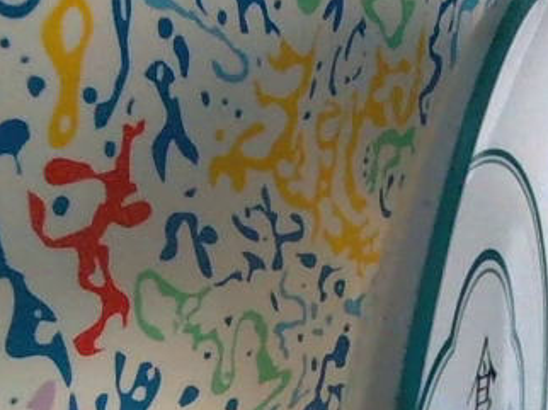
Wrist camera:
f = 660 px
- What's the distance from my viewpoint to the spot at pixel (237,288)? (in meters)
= 0.131
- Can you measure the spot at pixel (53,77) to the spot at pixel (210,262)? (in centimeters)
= 4.4
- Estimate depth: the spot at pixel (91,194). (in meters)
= 0.106
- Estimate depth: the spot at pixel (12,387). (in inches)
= 4.0
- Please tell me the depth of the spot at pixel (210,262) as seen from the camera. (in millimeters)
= 125
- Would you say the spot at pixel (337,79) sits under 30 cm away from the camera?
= Yes
